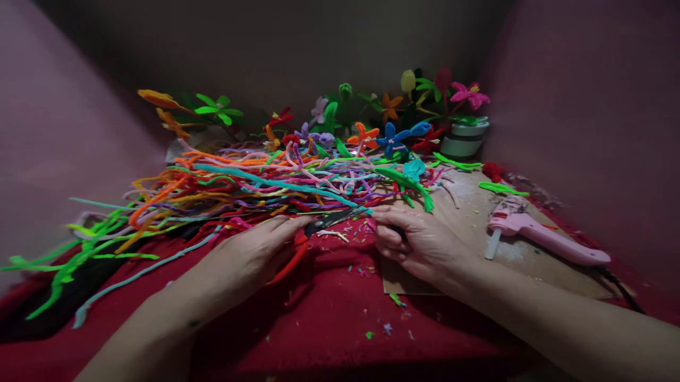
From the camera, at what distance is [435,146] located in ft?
1.343

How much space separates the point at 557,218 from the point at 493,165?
5.85 inches

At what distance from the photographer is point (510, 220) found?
0.224 metres

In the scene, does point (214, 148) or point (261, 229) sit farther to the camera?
point (214, 148)

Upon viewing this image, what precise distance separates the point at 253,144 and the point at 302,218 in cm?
41.3

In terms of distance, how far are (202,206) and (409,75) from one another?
507 mm

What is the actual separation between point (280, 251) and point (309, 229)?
40 mm

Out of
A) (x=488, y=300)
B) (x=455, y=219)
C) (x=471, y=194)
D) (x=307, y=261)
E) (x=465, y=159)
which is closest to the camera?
(x=488, y=300)

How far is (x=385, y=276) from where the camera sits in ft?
0.669

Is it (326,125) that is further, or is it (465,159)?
(465,159)

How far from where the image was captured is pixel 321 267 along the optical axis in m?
0.220

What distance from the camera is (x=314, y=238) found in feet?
0.848

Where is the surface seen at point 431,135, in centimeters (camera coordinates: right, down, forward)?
(18.5, -16.3, 37.5)

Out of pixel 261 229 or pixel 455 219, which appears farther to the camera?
pixel 455 219

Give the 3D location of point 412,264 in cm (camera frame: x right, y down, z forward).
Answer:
(6.3, 9.9, 16.8)

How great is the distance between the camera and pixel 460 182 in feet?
1.093

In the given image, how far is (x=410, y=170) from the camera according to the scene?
31.5cm

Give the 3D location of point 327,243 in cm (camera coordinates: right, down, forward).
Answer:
(-3.2, 10.4, 25.1)

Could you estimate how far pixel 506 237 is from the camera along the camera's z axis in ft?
0.751

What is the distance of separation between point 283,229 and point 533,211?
0.368m

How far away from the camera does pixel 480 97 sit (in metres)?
0.321

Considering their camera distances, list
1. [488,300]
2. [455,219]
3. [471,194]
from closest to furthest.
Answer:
[488,300] < [455,219] < [471,194]

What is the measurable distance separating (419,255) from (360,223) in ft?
0.414
